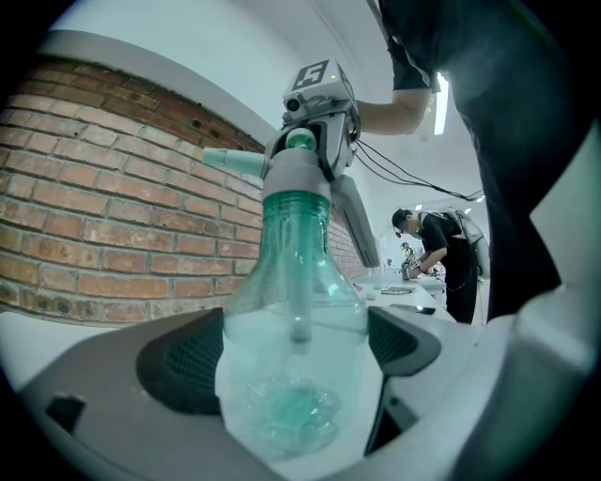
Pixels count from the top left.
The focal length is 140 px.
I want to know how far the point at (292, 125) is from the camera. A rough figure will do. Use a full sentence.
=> The z-distance from the camera to the point at (292, 125) is 17 cm.
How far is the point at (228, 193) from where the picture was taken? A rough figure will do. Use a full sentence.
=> Relative to the camera, the point at (228, 193) sits at a depth of 44 cm.
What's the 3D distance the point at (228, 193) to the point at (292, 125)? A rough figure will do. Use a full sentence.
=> The segment joining the point at (228, 193) and the point at (292, 125) has a length of 36 cm.
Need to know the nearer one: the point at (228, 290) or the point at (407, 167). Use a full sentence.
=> Between the point at (228, 290) and the point at (407, 167), the one more in the foreground is the point at (228, 290).
